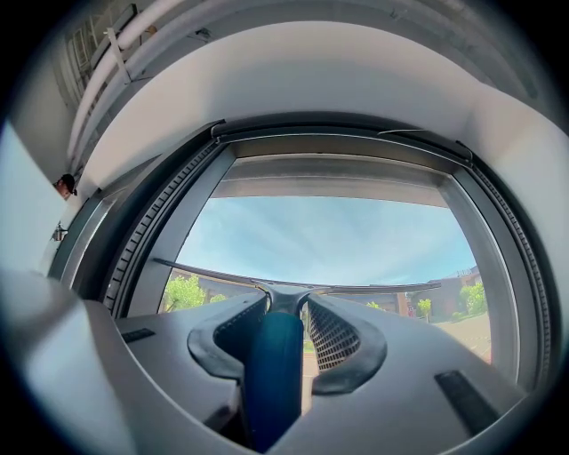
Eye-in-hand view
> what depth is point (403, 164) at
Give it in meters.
0.317 m.
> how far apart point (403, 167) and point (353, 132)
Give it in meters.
0.236 m.
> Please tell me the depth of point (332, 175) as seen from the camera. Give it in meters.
0.374 m.
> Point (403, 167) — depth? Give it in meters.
0.325 m.
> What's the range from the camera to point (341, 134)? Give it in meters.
0.247 m.
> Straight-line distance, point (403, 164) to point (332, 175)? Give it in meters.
0.234 m.
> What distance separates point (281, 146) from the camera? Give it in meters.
0.336 m.
